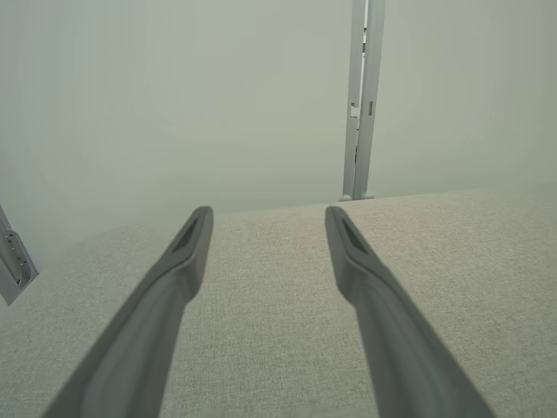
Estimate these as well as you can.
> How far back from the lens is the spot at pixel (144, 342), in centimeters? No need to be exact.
Close to 6 cm.
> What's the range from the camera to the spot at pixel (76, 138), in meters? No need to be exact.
The spot at pixel (76, 138) sits about 0.67 m away.
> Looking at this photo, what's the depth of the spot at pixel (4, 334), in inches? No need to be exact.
It's about 12 in away.
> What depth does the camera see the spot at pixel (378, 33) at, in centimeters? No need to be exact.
It's 67 cm away.
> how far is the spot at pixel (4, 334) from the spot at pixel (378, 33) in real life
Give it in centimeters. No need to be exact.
~86 cm
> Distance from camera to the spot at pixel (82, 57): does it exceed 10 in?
yep
